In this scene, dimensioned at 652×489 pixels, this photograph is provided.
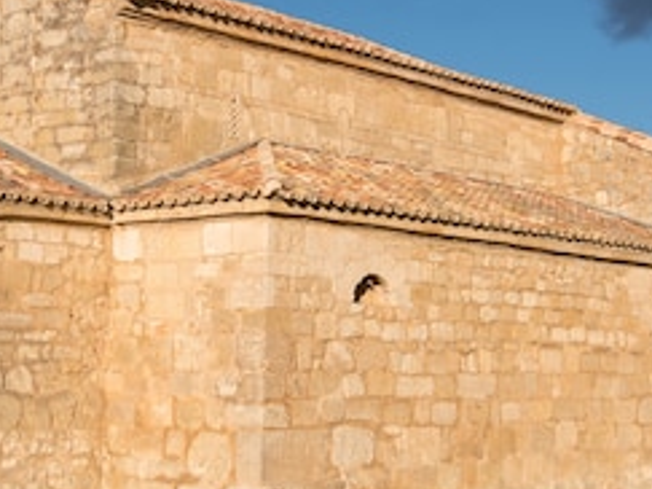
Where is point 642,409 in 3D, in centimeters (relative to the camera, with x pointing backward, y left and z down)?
(-1750, -417, 218)

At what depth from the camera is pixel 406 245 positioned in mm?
13923

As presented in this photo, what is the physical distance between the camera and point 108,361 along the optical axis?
13654 mm

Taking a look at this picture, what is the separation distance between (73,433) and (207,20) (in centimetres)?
509

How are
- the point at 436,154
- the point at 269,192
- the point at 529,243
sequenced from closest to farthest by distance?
the point at 269,192
the point at 529,243
the point at 436,154

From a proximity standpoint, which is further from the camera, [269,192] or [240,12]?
[240,12]

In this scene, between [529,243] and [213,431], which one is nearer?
[213,431]

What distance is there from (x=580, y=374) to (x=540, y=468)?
148 cm

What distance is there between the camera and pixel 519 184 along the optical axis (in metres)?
20.4

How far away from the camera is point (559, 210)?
59.8 feet

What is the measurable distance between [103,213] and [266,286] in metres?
2.35

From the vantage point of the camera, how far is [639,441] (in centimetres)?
1737

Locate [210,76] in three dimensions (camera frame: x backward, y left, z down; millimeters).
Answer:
(-15402, 1370, -1987)

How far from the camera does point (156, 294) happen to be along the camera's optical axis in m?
13.3

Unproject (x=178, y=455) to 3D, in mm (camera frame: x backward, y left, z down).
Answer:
(-12845, 1457, 2073)

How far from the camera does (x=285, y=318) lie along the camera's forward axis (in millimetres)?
12444

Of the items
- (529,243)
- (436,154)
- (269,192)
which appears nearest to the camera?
(269,192)

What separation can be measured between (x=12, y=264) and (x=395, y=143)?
689 centimetres

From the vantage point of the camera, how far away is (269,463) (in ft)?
39.8

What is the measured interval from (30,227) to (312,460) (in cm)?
366

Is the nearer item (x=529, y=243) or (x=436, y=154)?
(x=529, y=243)

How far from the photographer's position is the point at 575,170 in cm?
2141

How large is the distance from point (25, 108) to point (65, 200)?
7.18ft
